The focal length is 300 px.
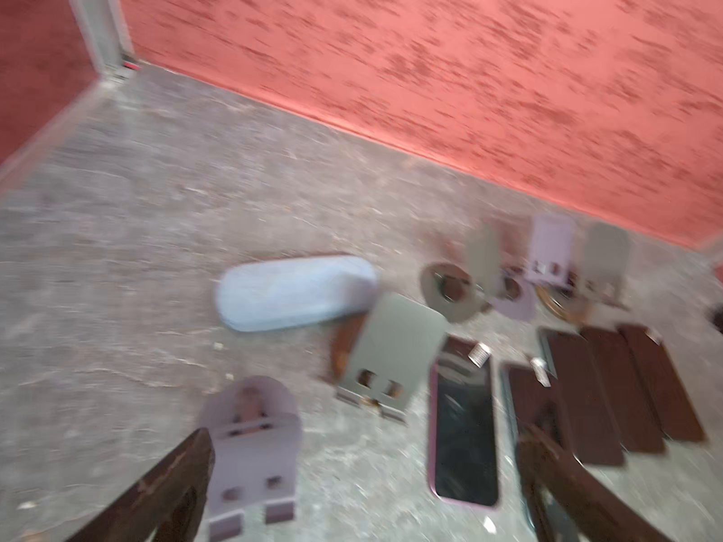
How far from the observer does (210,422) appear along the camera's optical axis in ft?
0.837

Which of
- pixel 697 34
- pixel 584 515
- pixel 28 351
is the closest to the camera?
pixel 584 515

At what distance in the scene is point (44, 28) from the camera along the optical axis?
1.226 ft

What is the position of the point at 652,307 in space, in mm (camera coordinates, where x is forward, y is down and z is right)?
(503, 57, 486)

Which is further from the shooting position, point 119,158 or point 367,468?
point 119,158

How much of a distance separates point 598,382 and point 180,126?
0.628 meters

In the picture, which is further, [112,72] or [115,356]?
[112,72]

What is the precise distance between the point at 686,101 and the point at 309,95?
0.573 metres

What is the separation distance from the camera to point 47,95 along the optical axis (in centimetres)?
39.7

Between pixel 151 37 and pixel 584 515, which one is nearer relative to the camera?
pixel 584 515

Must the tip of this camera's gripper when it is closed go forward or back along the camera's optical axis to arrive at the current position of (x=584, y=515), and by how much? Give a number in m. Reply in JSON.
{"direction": "back", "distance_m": 0.028}

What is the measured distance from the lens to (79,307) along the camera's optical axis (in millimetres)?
270

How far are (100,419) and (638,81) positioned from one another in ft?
2.384

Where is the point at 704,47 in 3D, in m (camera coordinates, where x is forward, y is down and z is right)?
(0.394, -0.275, 0.452)

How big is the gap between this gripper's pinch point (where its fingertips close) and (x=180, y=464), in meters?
0.049

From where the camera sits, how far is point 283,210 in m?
0.389

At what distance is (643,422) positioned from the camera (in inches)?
14.69

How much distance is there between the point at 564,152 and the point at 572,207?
0.141m

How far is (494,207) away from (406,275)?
237 millimetres

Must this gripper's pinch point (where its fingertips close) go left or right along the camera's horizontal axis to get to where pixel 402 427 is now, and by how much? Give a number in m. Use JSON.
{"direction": "right", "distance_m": 0.040}

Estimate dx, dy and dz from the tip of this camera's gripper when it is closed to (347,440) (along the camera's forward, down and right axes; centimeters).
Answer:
(18.2, 9.2, -1.2)

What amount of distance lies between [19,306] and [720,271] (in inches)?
45.13

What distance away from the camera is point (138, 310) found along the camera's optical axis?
0.927 ft

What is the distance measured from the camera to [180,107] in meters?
0.429

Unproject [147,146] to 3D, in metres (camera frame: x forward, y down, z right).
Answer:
(0.379, -0.144, -0.264)

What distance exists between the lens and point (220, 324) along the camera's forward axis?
297mm

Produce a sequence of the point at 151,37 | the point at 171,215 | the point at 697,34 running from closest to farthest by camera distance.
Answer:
the point at 171,215 < the point at 697,34 < the point at 151,37
